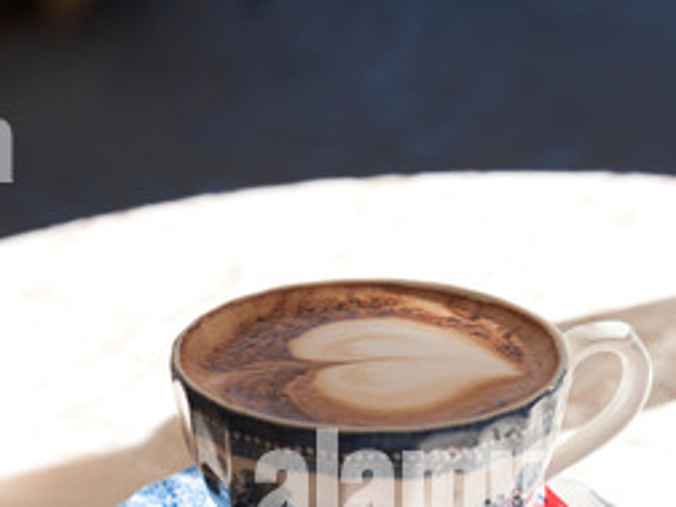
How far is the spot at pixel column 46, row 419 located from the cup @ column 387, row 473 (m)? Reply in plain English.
The spot at pixel column 46, row 419 and the cup @ column 387, row 473 sit about 0.190 m from each other.
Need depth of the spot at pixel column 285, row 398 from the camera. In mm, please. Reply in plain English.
The spot at pixel column 285, row 398 has a depth from the camera of 531 mm.
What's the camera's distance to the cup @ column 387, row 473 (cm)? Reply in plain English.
Along the camera's viewing axis, the cup @ column 387, row 473 is 50.1 cm out.
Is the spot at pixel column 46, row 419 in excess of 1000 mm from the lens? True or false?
False
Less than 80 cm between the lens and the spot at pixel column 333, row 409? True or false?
True
